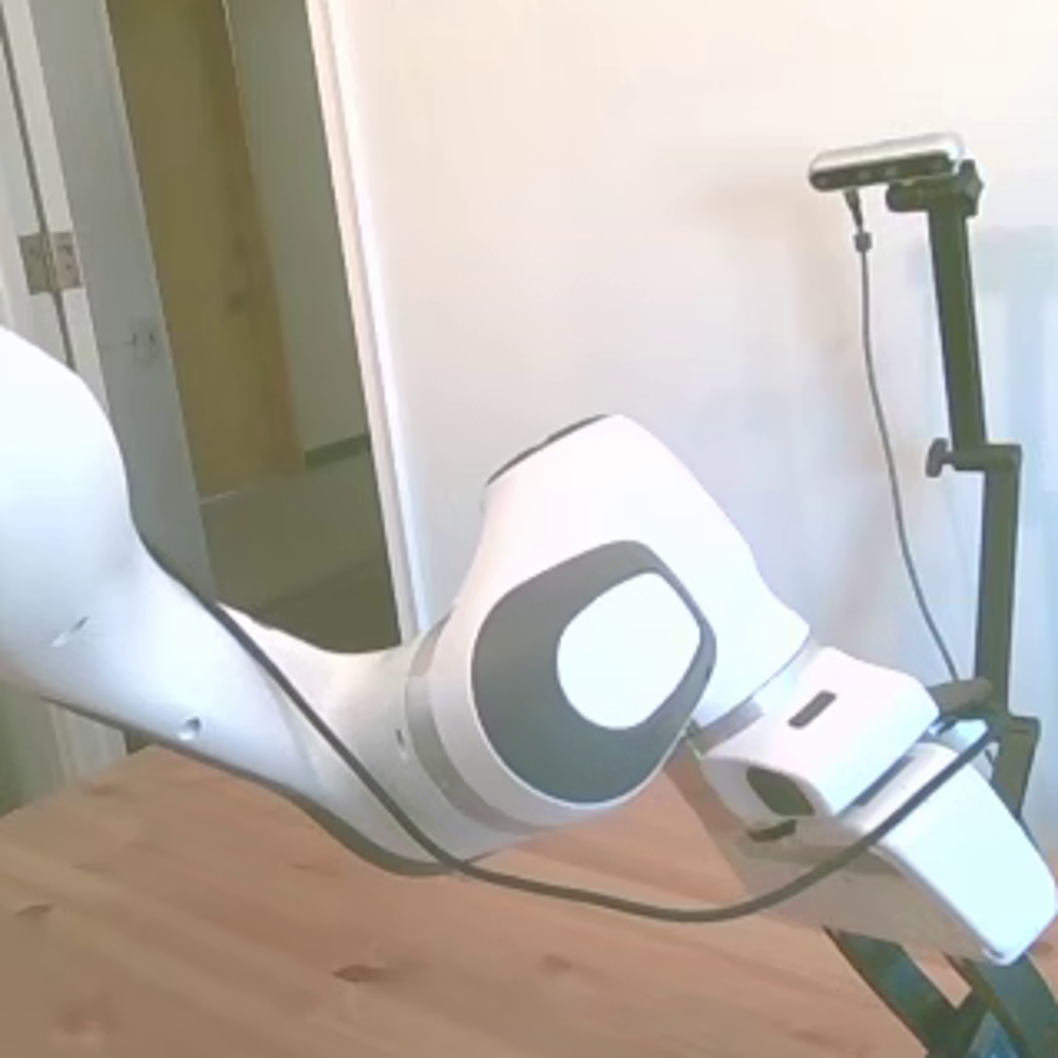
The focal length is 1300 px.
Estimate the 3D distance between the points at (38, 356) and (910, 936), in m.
0.394
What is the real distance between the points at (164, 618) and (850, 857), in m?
0.290
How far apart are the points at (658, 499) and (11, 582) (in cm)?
25.2
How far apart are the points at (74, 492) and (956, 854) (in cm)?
32.8
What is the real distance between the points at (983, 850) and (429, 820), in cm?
20.4
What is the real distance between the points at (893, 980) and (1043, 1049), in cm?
9.4
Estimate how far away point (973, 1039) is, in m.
0.599
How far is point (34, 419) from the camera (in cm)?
38.9
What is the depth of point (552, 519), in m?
0.502
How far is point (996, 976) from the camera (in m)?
0.498
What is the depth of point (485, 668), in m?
0.453
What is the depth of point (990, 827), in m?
0.467
